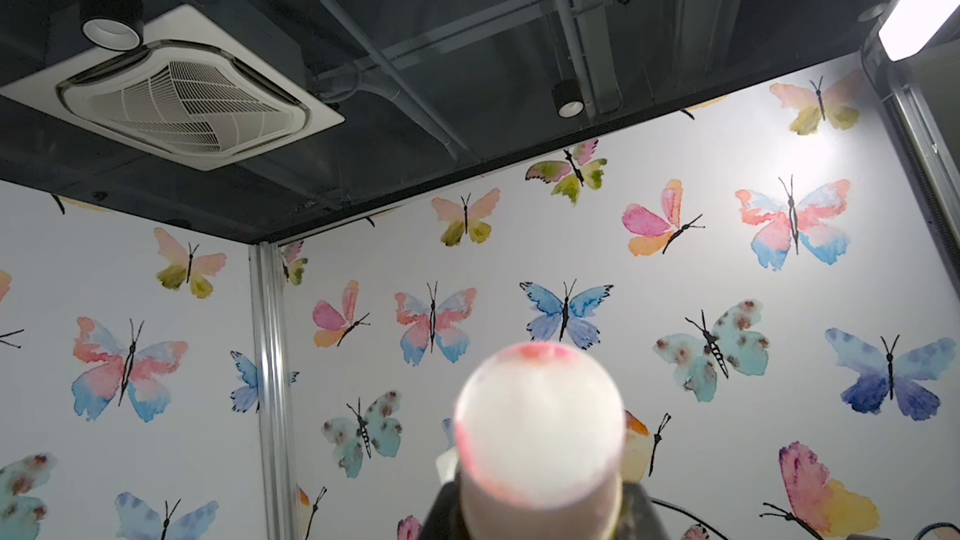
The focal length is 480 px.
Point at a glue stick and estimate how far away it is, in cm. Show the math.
Location: (541, 410)
Endpoints: (460, 496), (620, 496)
Span in pixels = 620 - 460 = 160 px
True span ≈ 2.2 cm
Depth = focal length · true span / span in pixels = 480 · 2.2 / 160 = 6.6 cm
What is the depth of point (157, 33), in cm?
163.1
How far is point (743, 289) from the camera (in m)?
0.659
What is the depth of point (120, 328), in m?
0.602
